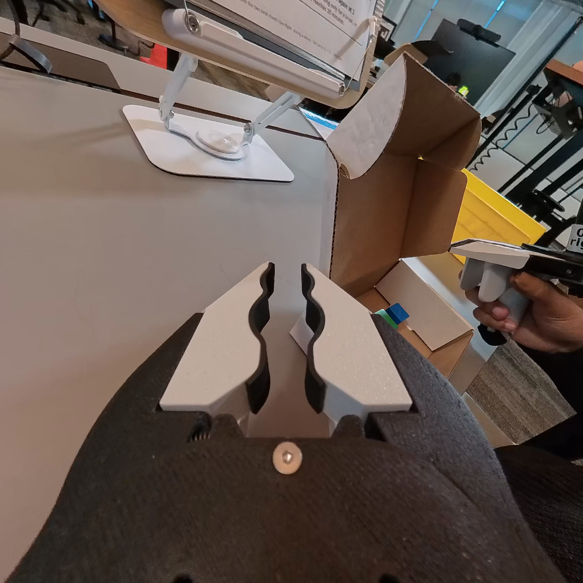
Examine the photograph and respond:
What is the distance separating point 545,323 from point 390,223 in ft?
0.710

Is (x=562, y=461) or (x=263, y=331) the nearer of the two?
(x=263, y=331)

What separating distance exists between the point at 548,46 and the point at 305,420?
715.3 centimetres

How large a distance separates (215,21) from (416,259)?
39.8 centimetres

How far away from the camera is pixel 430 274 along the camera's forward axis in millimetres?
412

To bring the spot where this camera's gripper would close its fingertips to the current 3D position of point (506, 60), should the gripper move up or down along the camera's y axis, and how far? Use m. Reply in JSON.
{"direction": "up", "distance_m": 3.823}

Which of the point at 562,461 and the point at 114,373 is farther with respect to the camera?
the point at 562,461

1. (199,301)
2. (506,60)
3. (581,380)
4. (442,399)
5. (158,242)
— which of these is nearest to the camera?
(442,399)

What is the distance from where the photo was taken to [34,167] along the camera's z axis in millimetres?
223

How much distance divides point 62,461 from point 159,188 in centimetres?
25.2

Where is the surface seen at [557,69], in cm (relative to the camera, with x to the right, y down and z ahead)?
(121.1, -101.1, 111.5)

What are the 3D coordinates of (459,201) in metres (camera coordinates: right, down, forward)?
(0.153, -0.082, 0.223)

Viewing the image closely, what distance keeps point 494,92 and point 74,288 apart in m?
6.956

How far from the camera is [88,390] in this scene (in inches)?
5.59

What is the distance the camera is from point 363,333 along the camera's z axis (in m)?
0.087

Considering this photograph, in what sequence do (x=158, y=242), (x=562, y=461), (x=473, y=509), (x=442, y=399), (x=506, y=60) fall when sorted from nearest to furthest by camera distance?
1. (x=473, y=509)
2. (x=442, y=399)
3. (x=158, y=242)
4. (x=562, y=461)
5. (x=506, y=60)

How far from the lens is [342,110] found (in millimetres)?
2906

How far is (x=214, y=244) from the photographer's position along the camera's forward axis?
0.255m

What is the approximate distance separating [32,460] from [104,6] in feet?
0.960

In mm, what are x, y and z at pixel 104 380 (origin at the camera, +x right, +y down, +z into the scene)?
(-113, 54, 148)

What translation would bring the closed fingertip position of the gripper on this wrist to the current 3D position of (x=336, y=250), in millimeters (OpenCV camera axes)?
(34, -16, 32)

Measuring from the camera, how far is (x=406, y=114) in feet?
0.475

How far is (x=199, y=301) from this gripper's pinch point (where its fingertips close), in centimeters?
9.8

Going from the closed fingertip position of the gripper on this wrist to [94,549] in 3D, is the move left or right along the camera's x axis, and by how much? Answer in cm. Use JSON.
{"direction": "left", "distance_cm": 3.2}

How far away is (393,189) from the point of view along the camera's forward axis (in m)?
0.212

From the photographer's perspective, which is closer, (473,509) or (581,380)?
(473,509)

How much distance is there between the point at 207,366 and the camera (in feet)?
0.244
